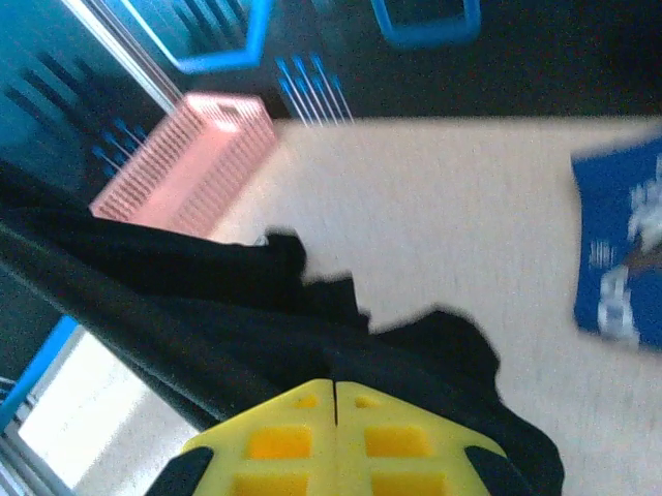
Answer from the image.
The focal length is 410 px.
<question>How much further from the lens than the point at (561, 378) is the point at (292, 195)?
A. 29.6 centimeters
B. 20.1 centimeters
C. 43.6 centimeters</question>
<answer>A.</answer>
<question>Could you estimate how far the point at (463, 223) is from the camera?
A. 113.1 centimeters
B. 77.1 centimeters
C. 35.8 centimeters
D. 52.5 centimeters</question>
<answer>D.</answer>
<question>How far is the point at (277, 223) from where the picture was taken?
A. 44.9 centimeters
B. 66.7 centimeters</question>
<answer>B.</answer>
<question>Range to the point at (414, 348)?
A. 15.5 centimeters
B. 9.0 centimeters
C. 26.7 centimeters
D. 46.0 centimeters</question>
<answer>D.</answer>
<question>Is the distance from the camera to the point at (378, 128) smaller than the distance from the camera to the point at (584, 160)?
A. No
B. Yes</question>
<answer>A.</answer>
